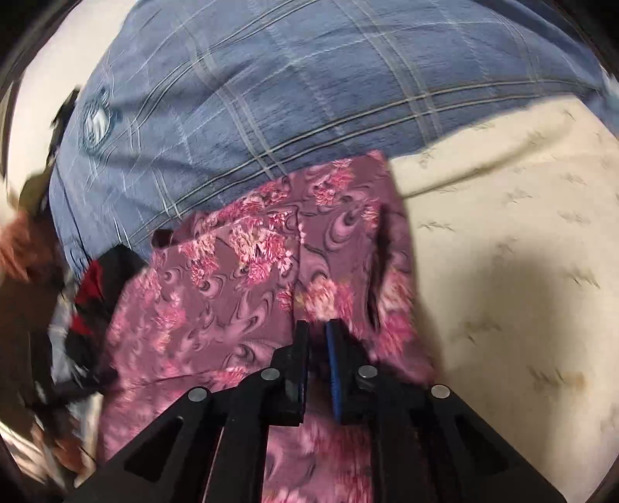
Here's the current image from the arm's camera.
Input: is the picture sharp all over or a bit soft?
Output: it's a bit soft, with some blur especially on the left side.
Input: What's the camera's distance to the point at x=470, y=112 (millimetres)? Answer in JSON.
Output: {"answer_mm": 139}
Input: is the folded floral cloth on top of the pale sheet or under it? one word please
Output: on
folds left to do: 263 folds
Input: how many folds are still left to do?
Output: there are 263 folds left to do.
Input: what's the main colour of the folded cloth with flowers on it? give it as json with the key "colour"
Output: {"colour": "purple"}
